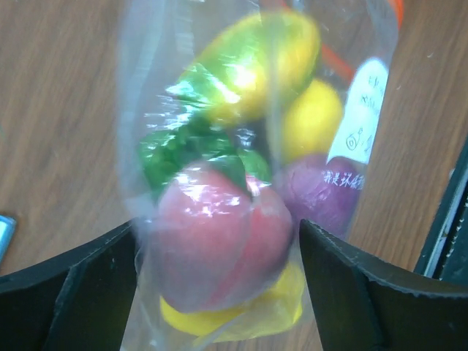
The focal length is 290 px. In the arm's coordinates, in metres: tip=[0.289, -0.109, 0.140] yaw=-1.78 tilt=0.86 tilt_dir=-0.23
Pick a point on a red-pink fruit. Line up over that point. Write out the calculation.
Red-pink fruit: at (220, 241)
Spot straight below the gripper: (223, 224)
Gap right in the image ≈ 0.000 m
Gap up in the image ≈ -0.004 m
Image right, in the arm's axes = (cos(yaw), sin(yaw)) = (cos(-1.78), sin(-1.78)) = (-0.208, -0.978)
Image up, in the arm's axes = (-sin(yaw), cos(yaw)) = (0.978, -0.208)
Move = gap right * image right + gap up * image up = 0.000 * (-0.208, -0.978) + (-0.004) * (0.978, -0.208) = (-0.004, 0.001) m
Goal = tip + move = (0.289, -0.109) + (-0.004, 0.001) = (0.285, -0.108) m
Length of the move = sqrt((-0.004)^2 + 0.001^2) = 0.004 m
Lined up already (within 0.02 m)? 0.004 < 0.02, so yes
